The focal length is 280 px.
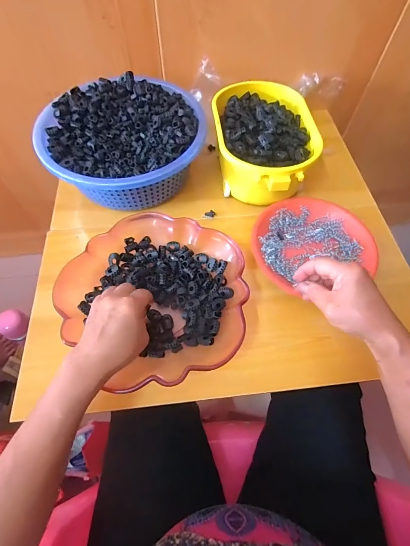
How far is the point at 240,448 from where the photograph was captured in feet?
1.65

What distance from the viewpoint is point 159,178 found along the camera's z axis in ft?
1.43

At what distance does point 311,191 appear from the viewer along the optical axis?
0.57 metres

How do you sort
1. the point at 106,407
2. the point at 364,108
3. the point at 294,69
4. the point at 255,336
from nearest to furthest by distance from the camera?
1. the point at 106,407
2. the point at 255,336
3. the point at 294,69
4. the point at 364,108

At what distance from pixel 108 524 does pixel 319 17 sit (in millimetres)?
948

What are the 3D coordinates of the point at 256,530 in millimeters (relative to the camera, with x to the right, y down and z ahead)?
(58, 291, 319)

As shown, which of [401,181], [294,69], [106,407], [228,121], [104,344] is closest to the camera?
[104,344]

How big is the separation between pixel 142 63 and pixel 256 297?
19.69 inches

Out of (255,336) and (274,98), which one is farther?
(274,98)

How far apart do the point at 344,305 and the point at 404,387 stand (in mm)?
102

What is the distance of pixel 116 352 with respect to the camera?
0.29 m

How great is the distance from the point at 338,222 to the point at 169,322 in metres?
0.33

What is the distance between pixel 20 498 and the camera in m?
0.24

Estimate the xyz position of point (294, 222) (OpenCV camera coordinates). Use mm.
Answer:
(156, -89, 493)

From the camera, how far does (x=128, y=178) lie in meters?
0.42

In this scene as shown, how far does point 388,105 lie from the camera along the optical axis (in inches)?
29.92

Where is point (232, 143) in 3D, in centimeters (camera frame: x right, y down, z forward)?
(4.5, -21.7, 47.2)

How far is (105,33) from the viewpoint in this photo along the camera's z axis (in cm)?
49.7

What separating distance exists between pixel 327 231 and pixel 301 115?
0.22 metres

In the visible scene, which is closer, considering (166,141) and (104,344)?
(104,344)

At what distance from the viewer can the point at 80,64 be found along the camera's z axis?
557 millimetres

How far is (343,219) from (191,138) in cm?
28.6

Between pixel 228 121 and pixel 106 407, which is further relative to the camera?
pixel 228 121
